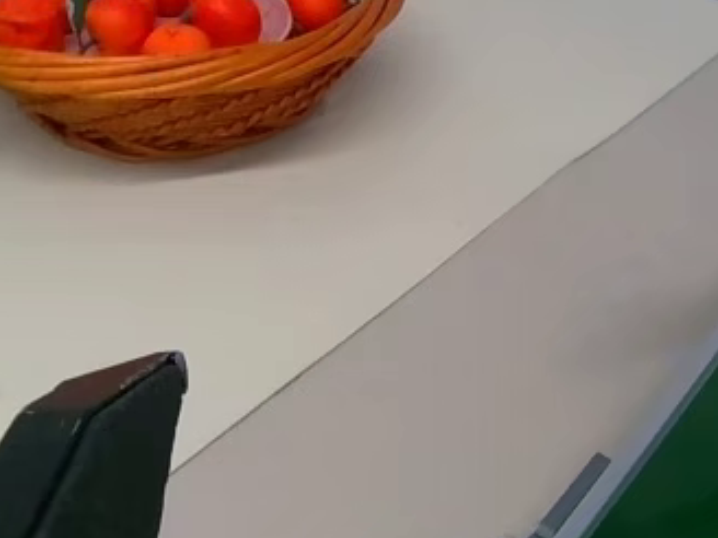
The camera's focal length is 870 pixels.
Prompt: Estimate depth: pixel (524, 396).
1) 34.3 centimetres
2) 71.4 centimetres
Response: 1)

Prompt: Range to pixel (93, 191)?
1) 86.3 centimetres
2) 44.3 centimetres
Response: 2)

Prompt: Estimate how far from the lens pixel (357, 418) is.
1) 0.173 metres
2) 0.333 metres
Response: 2)

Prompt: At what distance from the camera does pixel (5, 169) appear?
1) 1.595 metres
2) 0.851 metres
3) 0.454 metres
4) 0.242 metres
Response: 3)

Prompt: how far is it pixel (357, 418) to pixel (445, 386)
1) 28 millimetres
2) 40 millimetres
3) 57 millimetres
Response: 2)

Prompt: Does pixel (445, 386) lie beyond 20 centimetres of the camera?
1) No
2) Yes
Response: 2)

